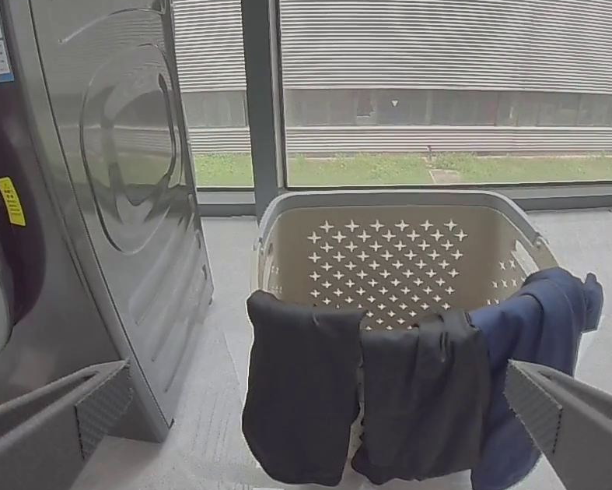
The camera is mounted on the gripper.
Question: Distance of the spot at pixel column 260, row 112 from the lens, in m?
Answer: 0.932 metres or so.

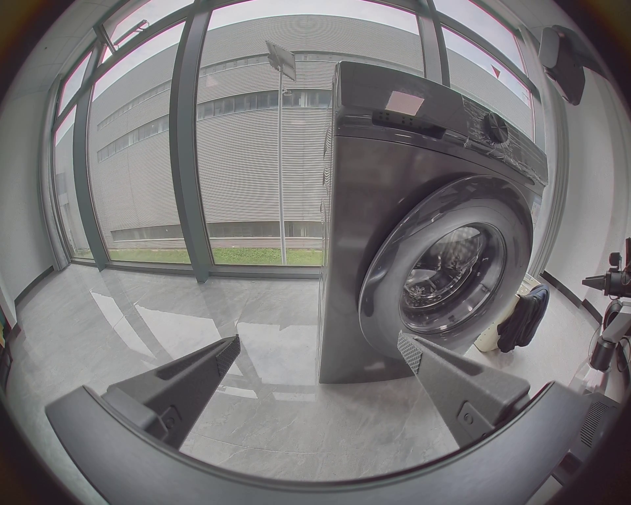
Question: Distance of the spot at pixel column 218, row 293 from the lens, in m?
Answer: 0.969 metres or so.

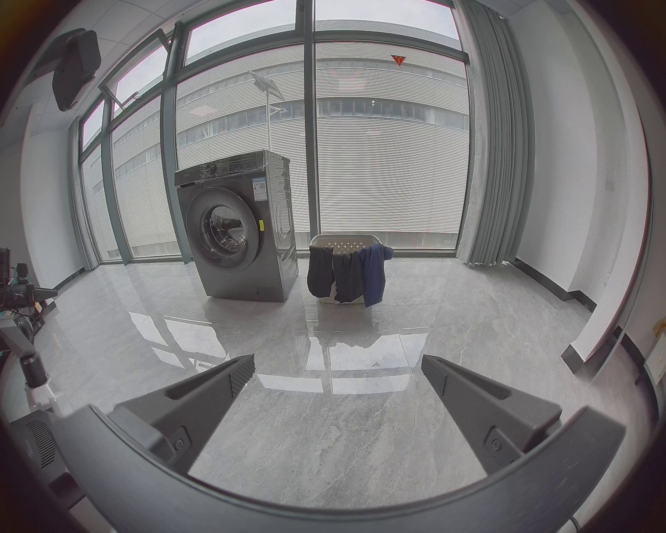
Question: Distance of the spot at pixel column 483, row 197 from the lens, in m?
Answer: 1.173 metres or so.

